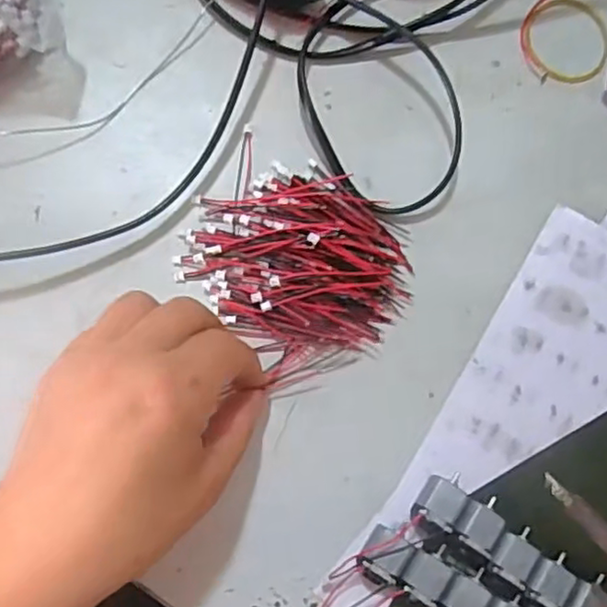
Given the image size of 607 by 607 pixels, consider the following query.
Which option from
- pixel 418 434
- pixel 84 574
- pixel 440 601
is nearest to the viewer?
pixel 84 574

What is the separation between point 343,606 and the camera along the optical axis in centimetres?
28.0

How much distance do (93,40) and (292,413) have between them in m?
0.201

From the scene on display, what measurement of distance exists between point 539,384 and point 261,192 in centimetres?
15.8

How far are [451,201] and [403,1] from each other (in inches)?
4.18

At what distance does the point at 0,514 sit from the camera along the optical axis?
216 mm

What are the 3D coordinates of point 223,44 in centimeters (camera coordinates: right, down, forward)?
(-3.8, -12.3, 33.0)

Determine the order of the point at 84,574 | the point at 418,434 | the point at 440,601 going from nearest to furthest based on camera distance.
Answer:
the point at 84,574
the point at 440,601
the point at 418,434

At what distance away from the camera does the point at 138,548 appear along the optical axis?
0.215 m

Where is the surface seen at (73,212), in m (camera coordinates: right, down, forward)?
(-0.107, -0.041, 0.310)

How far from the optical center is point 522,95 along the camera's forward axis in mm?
343

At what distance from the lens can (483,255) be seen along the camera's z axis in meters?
0.322

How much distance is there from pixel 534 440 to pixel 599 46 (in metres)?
0.204

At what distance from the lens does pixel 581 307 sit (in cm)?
31.7

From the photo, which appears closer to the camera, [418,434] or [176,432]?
[176,432]

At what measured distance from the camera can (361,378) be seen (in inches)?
12.10

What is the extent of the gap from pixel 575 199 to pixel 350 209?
0.113 m

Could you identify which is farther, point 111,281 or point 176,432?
point 111,281

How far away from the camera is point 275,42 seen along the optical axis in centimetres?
33.6

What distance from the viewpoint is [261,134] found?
0.326 m

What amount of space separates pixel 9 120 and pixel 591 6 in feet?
0.964

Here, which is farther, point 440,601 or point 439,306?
point 439,306

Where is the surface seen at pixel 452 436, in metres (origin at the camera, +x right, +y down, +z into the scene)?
(0.069, 0.062, 0.302)
